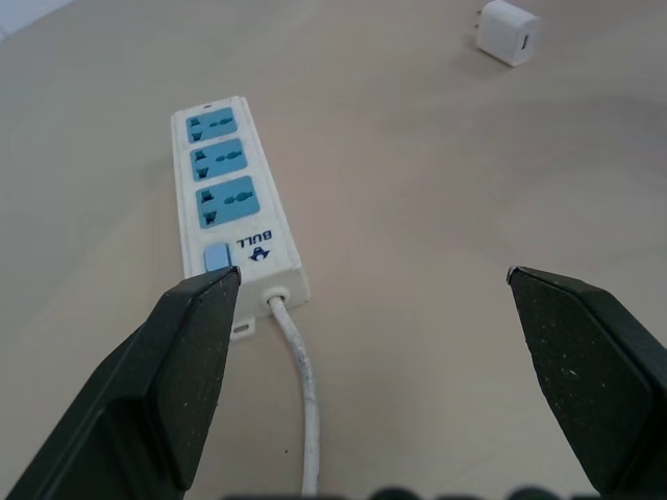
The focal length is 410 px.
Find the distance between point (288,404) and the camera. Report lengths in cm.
19 centimetres
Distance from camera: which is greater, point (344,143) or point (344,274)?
Point (344,143)
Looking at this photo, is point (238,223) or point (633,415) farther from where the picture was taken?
Point (238,223)
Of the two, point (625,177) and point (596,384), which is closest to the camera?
Point (596,384)
